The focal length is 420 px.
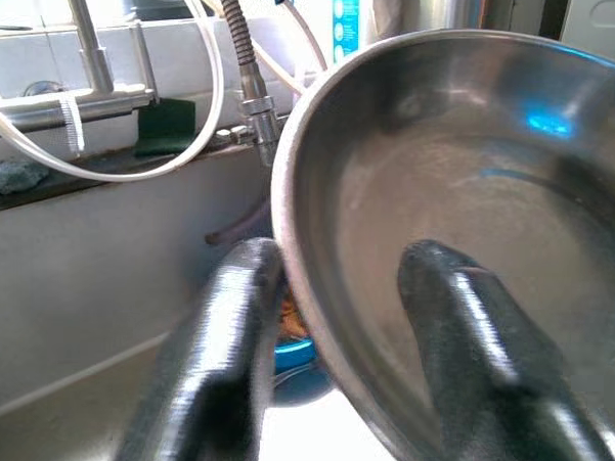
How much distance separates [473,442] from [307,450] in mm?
382

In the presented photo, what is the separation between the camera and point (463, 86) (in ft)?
0.597

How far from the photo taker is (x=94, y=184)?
15.73 inches

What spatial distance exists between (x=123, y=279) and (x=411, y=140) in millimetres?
396

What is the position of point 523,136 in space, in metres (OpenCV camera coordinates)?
(0.101, -0.044, 0.187)

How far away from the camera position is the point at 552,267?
162 millimetres

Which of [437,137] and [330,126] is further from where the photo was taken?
[437,137]

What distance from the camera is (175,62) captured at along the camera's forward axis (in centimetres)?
45.0

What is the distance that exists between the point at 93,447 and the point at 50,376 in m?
0.103

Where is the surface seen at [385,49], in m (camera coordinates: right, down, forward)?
(0.030, -0.070, 0.156)

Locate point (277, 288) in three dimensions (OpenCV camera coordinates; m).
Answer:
(-0.006, 0.012, 0.084)

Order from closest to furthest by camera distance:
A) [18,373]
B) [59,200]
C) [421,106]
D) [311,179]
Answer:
[311,179], [421,106], [59,200], [18,373]

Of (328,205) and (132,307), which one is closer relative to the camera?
(328,205)

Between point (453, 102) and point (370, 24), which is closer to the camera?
point (453, 102)

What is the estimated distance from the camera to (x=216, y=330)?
0.206ft

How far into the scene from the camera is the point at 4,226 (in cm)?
37.4

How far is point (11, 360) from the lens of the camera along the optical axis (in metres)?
0.427

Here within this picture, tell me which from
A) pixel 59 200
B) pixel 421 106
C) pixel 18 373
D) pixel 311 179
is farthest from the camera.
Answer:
pixel 18 373

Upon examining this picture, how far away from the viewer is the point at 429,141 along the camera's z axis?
0.589ft

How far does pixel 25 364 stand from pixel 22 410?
54 millimetres

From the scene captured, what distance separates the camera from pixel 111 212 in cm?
42.4

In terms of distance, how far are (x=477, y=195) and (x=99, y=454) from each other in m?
0.434
